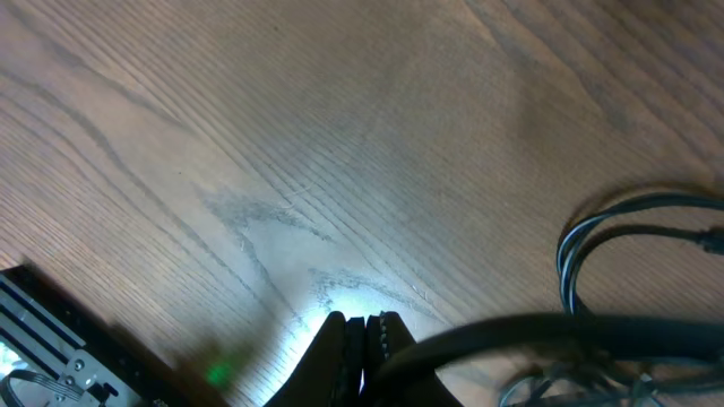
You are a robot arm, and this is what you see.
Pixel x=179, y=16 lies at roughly 28.5 centimetres from the camera.
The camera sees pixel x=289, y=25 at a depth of 27.1 centimetres.
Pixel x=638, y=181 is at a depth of 24.3 centimetres.
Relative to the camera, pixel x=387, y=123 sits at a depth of 26.8 centimetres.
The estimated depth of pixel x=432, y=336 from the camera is 28.2 centimetres.
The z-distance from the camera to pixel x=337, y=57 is 26.8 centimetres.
